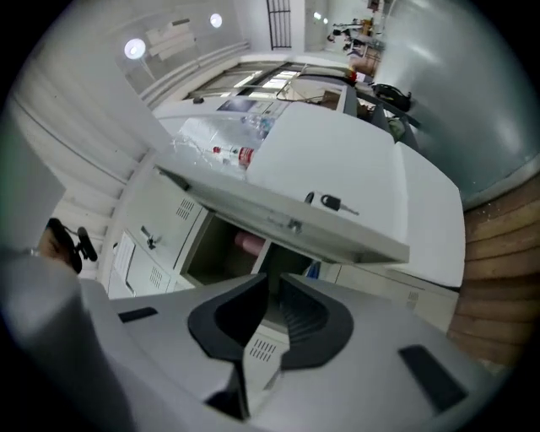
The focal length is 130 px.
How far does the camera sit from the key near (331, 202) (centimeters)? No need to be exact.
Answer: Maybe 32 cm.
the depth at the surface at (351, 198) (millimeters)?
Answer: 320 mm, roughly.
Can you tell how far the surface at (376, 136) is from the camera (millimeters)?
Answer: Close to 381 mm.
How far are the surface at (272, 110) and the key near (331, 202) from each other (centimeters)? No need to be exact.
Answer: roughly 143 cm
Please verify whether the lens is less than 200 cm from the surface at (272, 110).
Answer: yes
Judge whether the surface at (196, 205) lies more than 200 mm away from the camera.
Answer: yes
